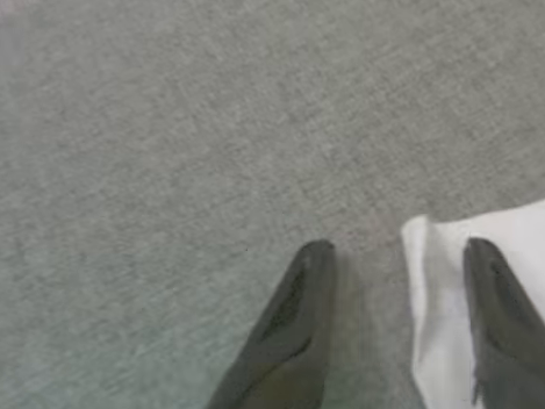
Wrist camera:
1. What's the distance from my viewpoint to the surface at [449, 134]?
It's 11.1 cm away.
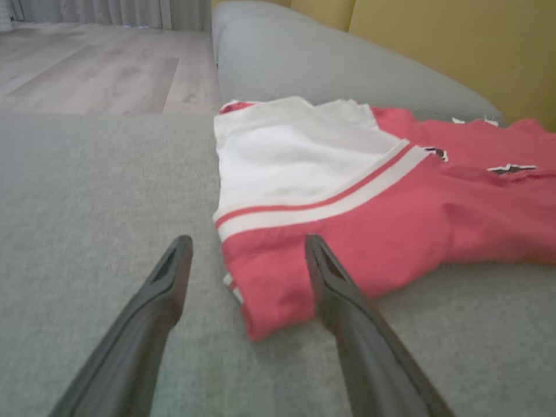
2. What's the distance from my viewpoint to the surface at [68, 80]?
It's 139.1 cm away.
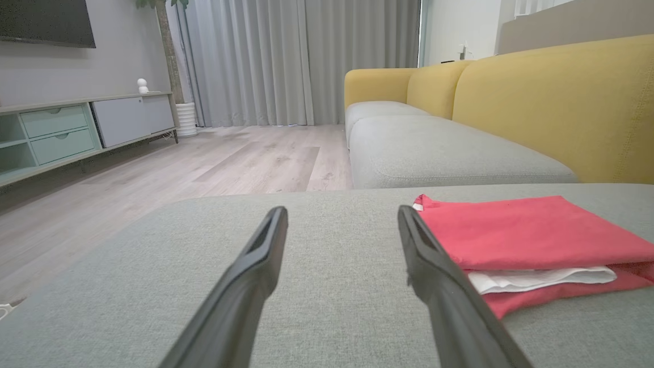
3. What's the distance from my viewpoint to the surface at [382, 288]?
It's 25.1 cm away.
